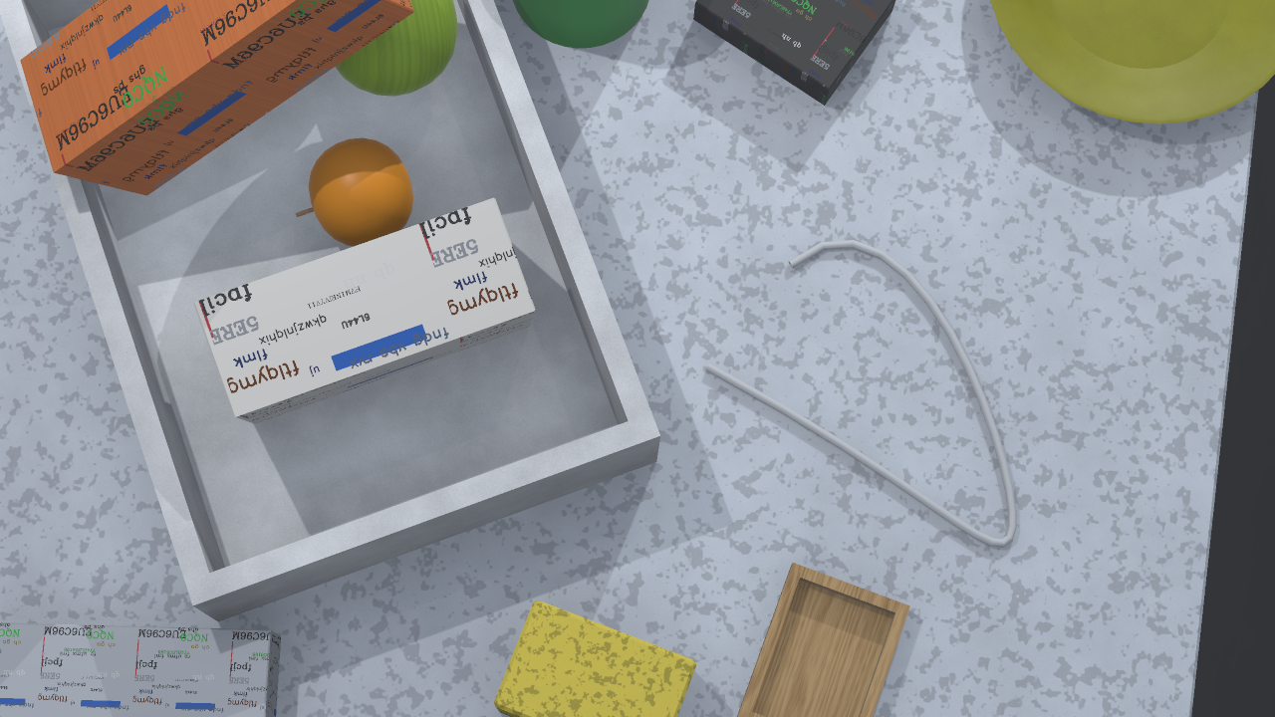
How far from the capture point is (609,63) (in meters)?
1.25

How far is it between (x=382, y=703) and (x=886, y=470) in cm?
31.0

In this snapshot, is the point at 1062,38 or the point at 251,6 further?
the point at 1062,38

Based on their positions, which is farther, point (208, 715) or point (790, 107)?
point (790, 107)

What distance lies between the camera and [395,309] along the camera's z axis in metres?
1.10

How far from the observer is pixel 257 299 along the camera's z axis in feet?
3.59

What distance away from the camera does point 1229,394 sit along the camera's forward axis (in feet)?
4.87

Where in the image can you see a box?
[366,313]

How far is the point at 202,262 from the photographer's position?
1209 millimetres

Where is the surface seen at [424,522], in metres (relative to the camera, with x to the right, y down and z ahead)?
(-0.112, 0.086, 1.106)

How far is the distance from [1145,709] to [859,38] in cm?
41.5

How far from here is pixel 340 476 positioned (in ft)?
3.88

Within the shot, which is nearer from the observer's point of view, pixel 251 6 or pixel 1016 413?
pixel 251 6

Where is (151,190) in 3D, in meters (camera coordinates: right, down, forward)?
(-0.269, -0.093, 1.163)

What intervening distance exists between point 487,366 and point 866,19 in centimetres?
30.0

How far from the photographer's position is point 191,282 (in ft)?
3.96

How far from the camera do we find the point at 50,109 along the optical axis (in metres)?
1.11

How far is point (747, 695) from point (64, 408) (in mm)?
418
